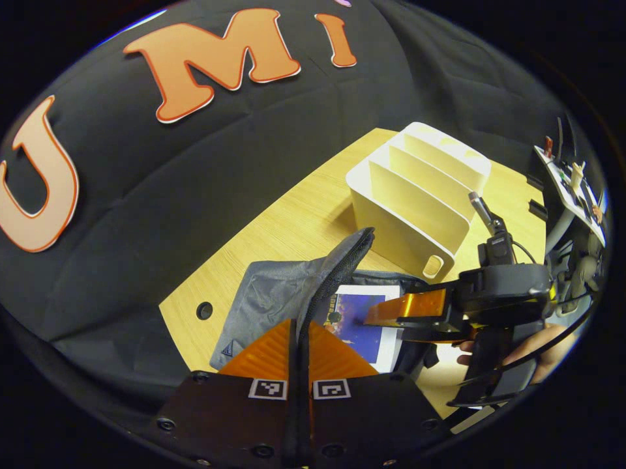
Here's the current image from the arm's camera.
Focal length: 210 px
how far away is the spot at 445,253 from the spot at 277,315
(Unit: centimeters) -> Around 32.6 centimeters, point to point.
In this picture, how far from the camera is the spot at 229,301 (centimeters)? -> Its depth is about 45.7 centimeters.
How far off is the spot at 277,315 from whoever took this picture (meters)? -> Approximately 0.375 meters.
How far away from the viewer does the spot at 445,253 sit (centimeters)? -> The camera is 27.4 centimeters from the spot at 445,253.
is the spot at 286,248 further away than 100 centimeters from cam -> No.
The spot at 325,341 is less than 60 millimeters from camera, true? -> No.
